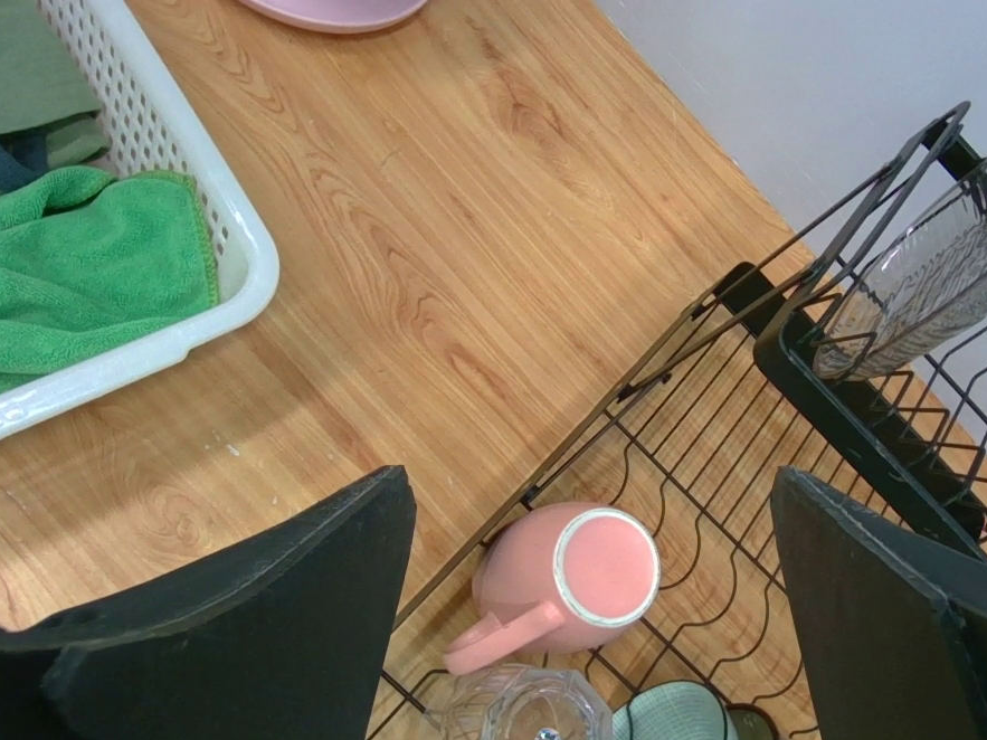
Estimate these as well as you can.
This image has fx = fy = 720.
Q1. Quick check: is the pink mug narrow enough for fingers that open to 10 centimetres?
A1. Yes

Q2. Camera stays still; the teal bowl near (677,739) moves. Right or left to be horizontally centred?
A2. Left

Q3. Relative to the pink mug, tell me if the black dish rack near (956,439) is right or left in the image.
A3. Right

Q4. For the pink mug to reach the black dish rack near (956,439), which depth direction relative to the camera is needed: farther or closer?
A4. Farther

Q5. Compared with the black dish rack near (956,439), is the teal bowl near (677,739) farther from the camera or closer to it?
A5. Closer

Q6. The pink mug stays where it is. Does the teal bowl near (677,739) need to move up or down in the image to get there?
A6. Up

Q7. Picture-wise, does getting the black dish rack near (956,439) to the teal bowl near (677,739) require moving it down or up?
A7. Down

